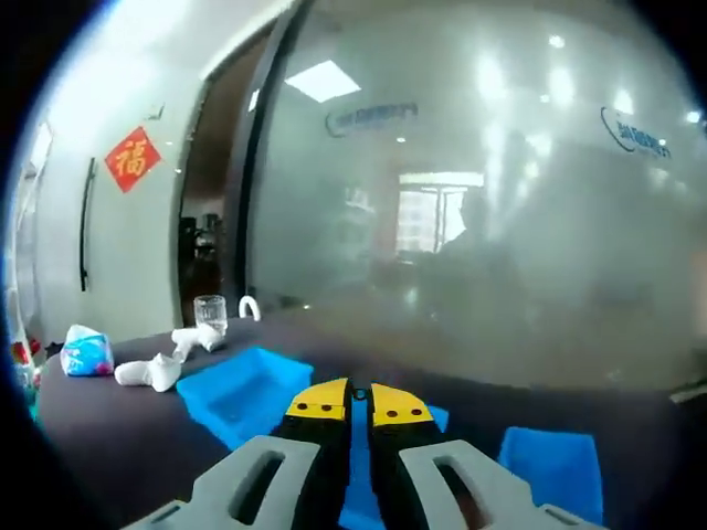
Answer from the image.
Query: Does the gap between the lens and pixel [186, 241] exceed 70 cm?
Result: Yes
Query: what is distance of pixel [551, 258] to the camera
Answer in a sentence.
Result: Along the camera's viewing axis, pixel [551, 258] is 29.9 cm out.
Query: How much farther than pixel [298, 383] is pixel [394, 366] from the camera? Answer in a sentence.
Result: The offset in depth of pixel [394, 366] relative to pixel [298, 383] is 14.3 cm.
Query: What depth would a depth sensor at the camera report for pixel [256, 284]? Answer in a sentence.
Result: The distance between the lens and pixel [256, 284] is 68.4 cm.
